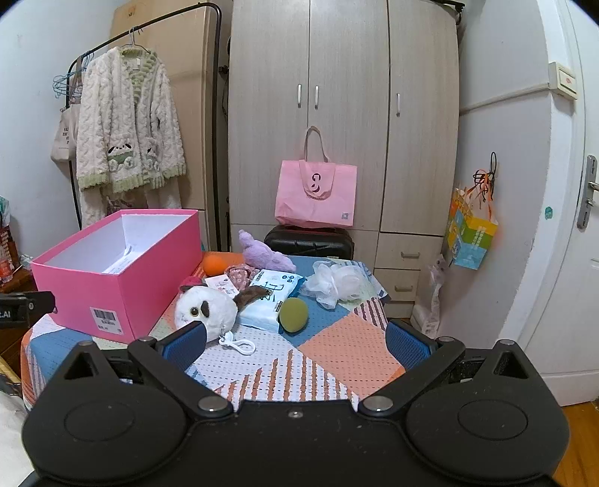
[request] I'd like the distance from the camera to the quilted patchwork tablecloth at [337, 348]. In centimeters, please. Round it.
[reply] 35
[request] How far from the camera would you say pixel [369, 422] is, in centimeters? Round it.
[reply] 5
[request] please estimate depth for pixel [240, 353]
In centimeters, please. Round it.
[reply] 33
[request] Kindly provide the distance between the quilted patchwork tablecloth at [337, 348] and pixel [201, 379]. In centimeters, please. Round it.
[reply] 17
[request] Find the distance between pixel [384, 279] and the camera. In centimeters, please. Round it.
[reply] 135
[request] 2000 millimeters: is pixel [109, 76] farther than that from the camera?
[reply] No
